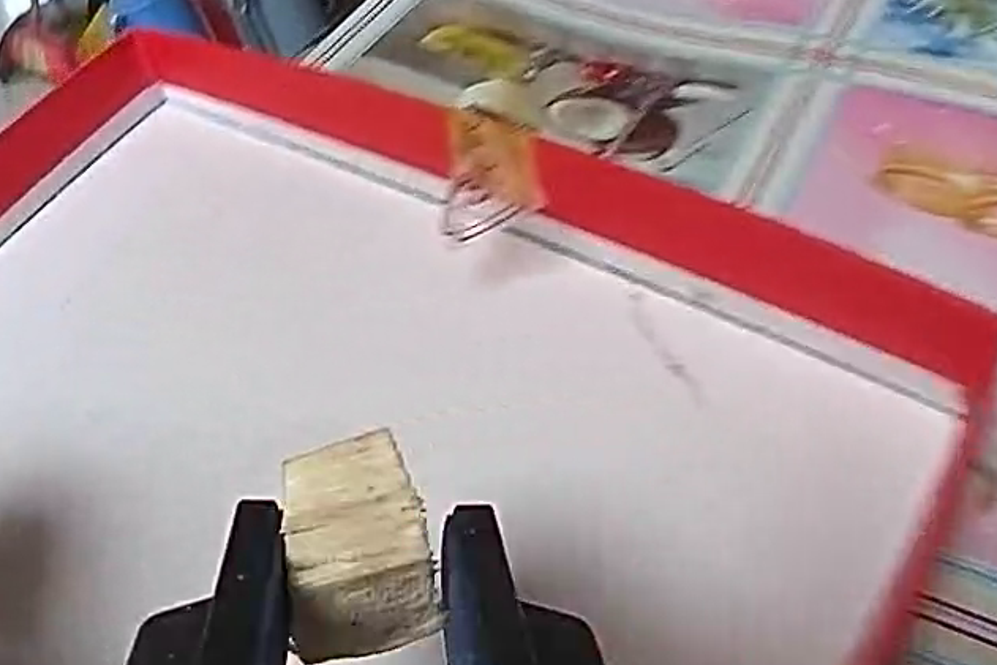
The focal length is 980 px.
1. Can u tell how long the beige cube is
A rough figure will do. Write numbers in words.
Three centimetres.
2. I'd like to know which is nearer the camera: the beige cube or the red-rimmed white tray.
The beige cube.
